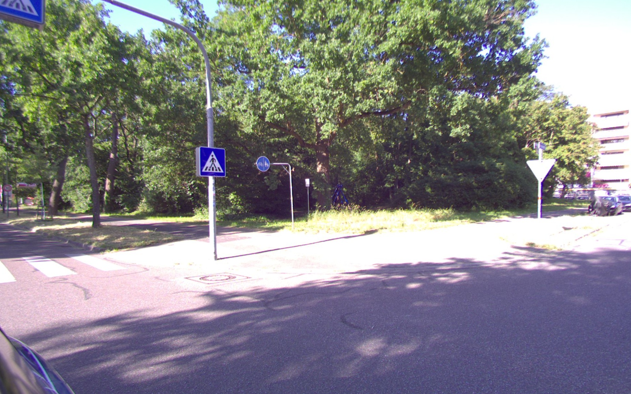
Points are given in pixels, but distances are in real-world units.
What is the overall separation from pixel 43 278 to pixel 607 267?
1182cm

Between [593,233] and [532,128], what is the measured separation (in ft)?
120

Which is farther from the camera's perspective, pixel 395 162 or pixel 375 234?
pixel 395 162

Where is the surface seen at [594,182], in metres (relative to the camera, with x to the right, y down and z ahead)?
(61.67, -3.05, 76.32)

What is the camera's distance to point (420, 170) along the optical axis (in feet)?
107

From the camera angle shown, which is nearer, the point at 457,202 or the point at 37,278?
the point at 37,278

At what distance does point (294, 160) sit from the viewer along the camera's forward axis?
69.6 ft

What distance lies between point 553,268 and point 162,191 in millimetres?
27217

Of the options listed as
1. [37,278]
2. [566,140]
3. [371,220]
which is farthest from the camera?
[566,140]

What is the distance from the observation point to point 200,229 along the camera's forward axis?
17159 millimetres

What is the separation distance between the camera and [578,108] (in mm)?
36406

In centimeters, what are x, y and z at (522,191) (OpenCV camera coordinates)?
(1626, -39, 2707)

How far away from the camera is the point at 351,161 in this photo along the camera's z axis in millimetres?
22899

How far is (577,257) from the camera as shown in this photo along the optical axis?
29.7 ft

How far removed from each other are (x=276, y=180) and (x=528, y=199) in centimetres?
2076

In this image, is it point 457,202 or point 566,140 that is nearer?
point 457,202

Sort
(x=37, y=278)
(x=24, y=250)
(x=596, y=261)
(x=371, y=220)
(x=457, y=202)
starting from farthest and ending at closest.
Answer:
(x=457, y=202), (x=371, y=220), (x=24, y=250), (x=596, y=261), (x=37, y=278)

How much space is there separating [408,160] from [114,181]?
32.6 m

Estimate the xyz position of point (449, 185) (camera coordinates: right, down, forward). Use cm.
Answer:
(1048, -89, 2686)

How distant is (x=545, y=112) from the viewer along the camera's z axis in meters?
37.8

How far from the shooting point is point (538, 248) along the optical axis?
1044 cm

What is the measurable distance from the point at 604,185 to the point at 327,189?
8193 cm

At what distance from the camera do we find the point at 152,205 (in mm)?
27756
